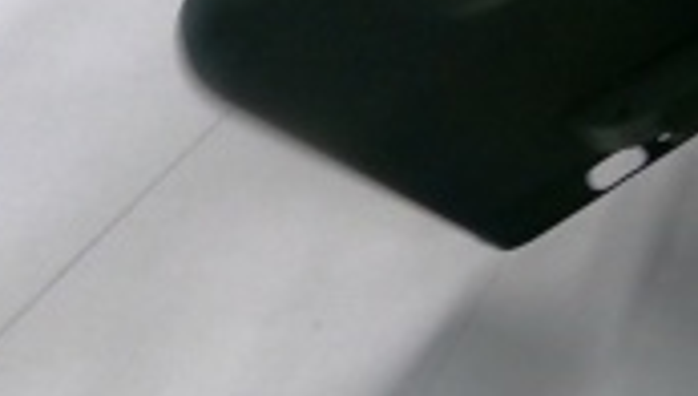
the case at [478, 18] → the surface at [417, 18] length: 0.012 m
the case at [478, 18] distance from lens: 0.154 m
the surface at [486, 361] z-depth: 0.245 m
